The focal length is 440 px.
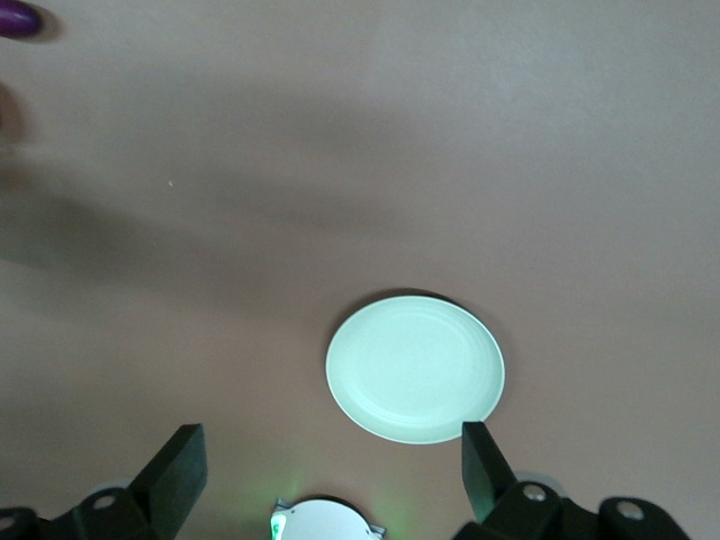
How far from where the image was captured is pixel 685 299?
49.0 cm

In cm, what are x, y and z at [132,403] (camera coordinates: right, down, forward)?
(-35.9, 20.5, 67.2)

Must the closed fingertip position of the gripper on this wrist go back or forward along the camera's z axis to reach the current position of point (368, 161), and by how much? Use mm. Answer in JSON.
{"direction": "forward", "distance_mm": 315}

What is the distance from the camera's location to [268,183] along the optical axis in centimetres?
50.5

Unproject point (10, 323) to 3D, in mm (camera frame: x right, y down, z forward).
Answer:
(-523, 77, 641)

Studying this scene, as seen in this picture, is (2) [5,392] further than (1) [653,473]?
Yes

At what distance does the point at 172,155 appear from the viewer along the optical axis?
0.508 m

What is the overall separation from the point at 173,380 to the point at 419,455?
37.7 centimetres

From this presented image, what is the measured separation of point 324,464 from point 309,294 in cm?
29.0

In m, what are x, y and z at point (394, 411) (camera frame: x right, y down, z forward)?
(0.043, 0.191, 0.595)

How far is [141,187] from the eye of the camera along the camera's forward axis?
529 millimetres

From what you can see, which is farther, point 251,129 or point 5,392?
point 5,392

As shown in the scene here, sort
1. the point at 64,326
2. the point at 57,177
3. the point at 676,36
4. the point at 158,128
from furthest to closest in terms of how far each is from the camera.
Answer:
the point at 64,326, the point at 57,177, the point at 158,128, the point at 676,36

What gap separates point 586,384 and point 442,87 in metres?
0.403

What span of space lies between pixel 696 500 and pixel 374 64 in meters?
0.709

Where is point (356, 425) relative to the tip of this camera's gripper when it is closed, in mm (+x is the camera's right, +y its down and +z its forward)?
(1, 163, 465)

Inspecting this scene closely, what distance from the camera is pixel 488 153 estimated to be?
18.06 inches

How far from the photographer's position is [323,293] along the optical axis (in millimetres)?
550

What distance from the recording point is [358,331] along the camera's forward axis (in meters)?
0.552

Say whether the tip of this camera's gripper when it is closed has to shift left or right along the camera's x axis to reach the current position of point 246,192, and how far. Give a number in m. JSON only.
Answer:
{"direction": "left", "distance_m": 0.126}

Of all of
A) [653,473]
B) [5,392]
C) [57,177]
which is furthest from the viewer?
[5,392]

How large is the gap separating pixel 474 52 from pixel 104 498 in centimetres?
45.2

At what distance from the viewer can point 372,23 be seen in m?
0.426

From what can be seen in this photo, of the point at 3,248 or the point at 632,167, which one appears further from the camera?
the point at 3,248

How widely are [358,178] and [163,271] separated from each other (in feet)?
0.949

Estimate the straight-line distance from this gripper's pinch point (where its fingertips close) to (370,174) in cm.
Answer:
36.2

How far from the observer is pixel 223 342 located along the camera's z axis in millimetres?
602
